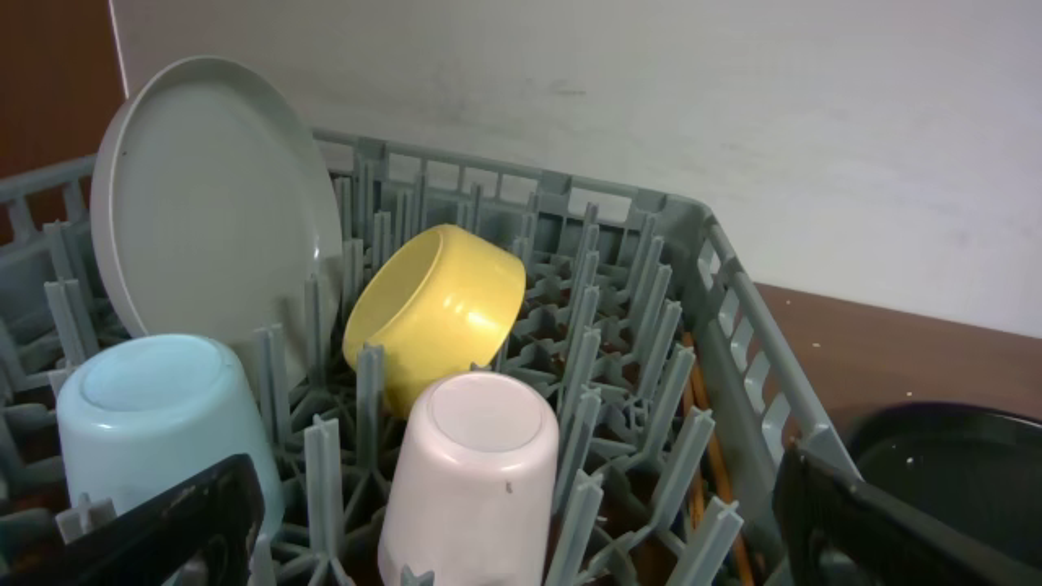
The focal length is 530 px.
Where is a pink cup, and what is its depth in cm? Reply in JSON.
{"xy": [474, 474], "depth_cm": 17.9}
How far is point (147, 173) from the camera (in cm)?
25.9
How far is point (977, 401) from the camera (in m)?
0.47
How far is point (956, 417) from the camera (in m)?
0.41
